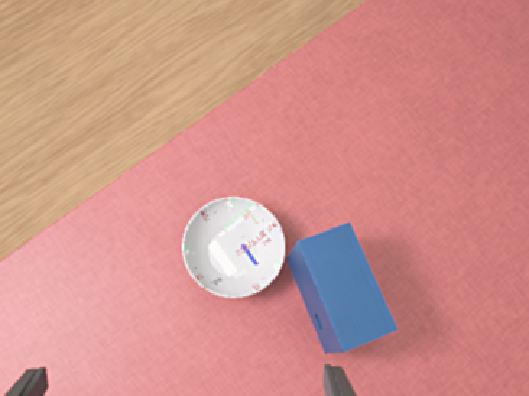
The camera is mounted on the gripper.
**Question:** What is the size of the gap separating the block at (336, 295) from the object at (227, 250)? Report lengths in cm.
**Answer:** 0.5 cm.

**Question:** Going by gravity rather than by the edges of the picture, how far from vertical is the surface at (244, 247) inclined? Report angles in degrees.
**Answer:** 90 degrees.

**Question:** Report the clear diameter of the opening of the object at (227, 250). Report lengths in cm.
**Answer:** 9.4 cm.

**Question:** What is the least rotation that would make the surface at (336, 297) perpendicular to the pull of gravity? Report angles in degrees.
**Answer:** 0 degrees.

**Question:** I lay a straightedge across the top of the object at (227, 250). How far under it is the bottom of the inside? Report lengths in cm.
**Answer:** 2.8 cm.

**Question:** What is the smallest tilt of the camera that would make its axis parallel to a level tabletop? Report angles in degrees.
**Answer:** 72 degrees.

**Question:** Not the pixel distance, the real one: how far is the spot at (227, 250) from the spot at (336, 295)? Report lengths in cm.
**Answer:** 12.8 cm.

